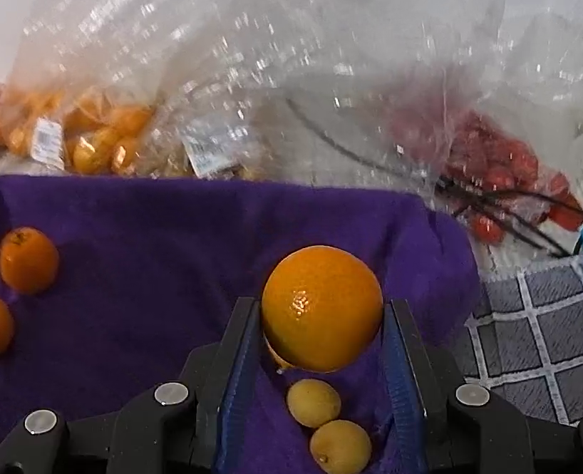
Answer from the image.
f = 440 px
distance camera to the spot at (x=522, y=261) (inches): 10
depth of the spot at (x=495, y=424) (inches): 3
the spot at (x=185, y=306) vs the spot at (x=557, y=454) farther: spot at (x=185, y=306)
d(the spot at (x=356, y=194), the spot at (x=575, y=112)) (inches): 8
